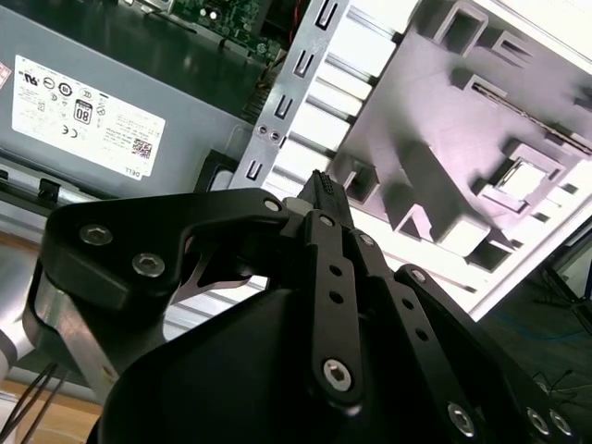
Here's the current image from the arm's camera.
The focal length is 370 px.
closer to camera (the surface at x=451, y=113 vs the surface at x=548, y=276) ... the surface at x=451, y=113
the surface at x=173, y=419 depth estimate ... 5.4cm
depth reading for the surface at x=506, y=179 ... 36.0cm
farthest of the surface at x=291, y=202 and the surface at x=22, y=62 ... the surface at x=22, y=62
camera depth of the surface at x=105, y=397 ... 7.2cm
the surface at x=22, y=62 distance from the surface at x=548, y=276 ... 153.1cm
